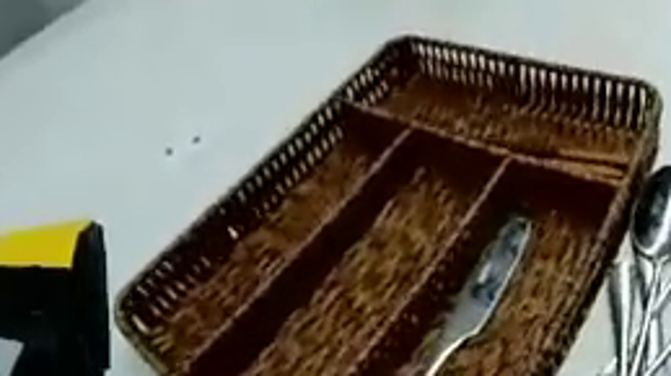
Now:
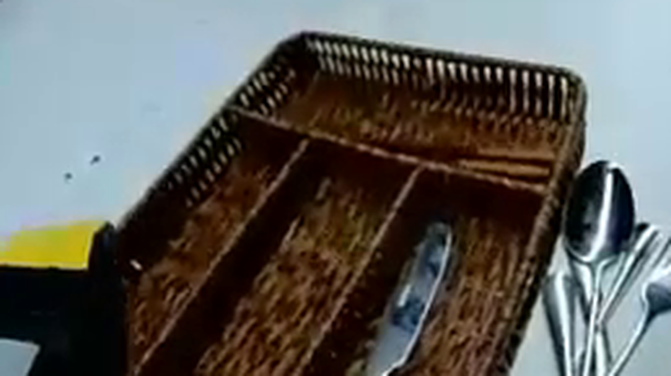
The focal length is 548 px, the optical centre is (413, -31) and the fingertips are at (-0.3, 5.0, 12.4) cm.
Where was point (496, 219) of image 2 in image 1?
[571, 212]
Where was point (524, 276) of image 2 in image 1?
[594, 260]
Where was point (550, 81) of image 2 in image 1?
[630, 92]
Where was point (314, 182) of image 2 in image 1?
[410, 169]
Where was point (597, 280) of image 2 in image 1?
[657, 272]
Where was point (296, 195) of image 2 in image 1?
[394, 179]
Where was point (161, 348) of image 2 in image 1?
[252, 308]
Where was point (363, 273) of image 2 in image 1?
[450, 249]
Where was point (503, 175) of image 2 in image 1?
[583, 170]
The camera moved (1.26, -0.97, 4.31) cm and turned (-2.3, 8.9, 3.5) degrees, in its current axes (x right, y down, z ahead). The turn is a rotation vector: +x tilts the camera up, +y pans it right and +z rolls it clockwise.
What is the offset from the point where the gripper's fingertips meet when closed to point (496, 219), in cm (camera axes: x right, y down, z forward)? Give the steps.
Same point in image 1: (571, 212)
Lens distortion: large, but it has little effect on this depth
Without the rotation = (571, 212) rotated by (2.3, -8.9, -3.5) degrees = (493, 172)
Disparity in y = 172 - 219 = -47 px
Pixels from centre = 172 - (-31) = 203 px
Depth = (focal length * move down - pixels from centre * move ahead) / disparity = (548 * (-0.97) - 203 * 4.31) / (-47) = (-531.56 - 874.93) / (-47) = -1406.49 / (-47) = 29.9 cm
Right of the camera ~ 4.9 cm
Down from the camera ~ 14.8 cm
Offset = (right, down, depth) - fingertips = (4.9, 14.8, 29.9) - (-0.3, 5.0, 12.4) = (5.2, 9.8, 17.5) cm
Would closing now pinch that exact spot? no
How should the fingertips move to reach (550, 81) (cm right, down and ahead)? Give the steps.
Same point in image 1: (630, 92)
Lens distortion: too large to triangulate
Depth by eye ~ 36.6 cm
Right of the camera ~ 9.5 cm
Down from the camera ~ 7.8 cm
Offset = (right, down, depth) - fingertips = (9.5, 7.8, 36.6) - (-0.3, 5.0, 12.4) = (9.8, 2.8, 24.2) cm
Would closing now pinch that exact spot? no
